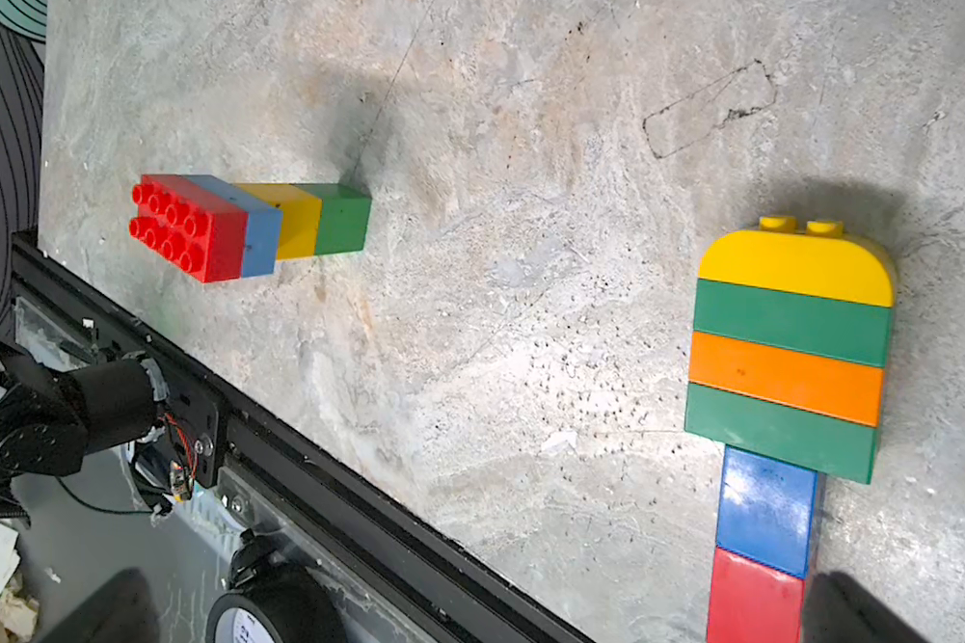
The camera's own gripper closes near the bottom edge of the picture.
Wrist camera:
Determine if the green brick @ 810,440 is positioned left of the end effector.
A. Yes
B. No
Answer: B
What is the lateral distance, with direction, from the gripper tips to the red lego brick @ 758,597?
A. 11 centimetres left
B. 11 centimetres right
Answer: B
How far forward until the jaws are level with the green brick @ 810,440?
A. 6 centimetres
B. 12 centimetres
Answer: B
Estimate depth: the red lego brick @ 758,597.
A. 24 centimetres
B. 49 centimetres
Answer: A
